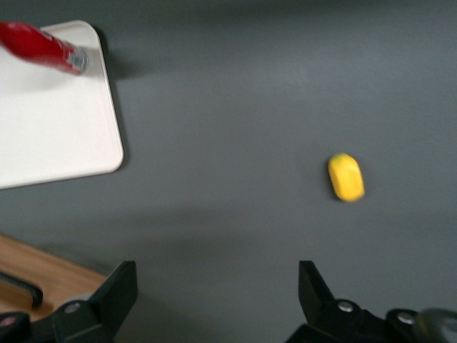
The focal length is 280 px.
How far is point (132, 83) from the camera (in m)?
0.500
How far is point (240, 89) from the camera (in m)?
0.492
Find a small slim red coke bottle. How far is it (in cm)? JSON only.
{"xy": [31, 44], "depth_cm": 37.1}
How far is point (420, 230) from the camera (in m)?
0.514
